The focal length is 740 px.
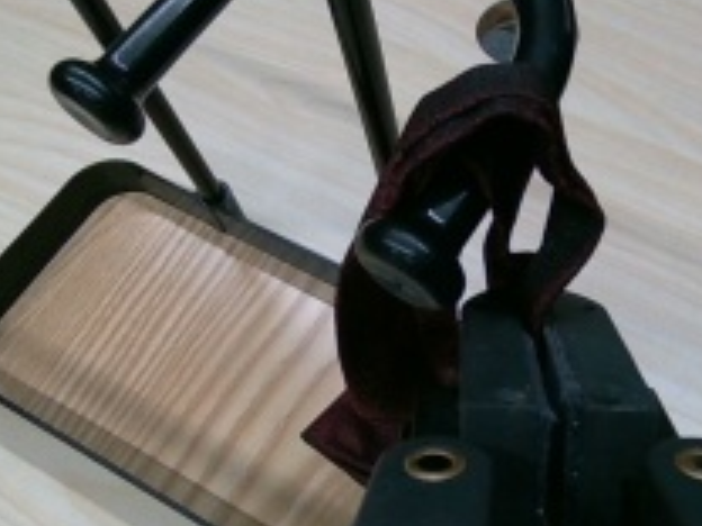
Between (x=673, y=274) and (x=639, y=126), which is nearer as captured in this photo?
(x=673, y=274)

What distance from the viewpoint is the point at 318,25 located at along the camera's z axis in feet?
1.237

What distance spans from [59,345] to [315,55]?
0.177 m

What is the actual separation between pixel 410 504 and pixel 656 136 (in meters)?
0.294

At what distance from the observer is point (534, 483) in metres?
0.077

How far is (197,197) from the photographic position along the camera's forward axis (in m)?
0.297

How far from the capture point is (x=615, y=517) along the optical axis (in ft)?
0.248

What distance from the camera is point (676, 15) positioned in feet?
1.149

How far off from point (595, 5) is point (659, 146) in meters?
0.092

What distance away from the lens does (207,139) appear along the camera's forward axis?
35.0cm

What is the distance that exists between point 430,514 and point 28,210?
318 mm

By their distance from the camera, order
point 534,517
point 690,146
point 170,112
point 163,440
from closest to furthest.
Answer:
point 534,517
point 170,112
point 163,440
point 690,146

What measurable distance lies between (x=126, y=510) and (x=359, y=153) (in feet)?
0.567

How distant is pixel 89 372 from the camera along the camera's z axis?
28.9cm

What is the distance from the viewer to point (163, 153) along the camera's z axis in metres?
0.349

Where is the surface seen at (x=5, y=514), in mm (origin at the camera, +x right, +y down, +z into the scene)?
(-121, 90, 275)

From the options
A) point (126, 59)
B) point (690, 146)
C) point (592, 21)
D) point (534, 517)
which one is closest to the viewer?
point (534, 517)

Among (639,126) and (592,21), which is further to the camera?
(592,21)

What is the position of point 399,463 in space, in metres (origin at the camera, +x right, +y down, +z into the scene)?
(0.005, 0.020, 0.072)

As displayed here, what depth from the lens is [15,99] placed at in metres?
0.377

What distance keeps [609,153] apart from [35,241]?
238 millimetres

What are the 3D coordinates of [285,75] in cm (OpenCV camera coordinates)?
(-3.0, -8.9, 36.3)

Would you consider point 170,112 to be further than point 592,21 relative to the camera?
No
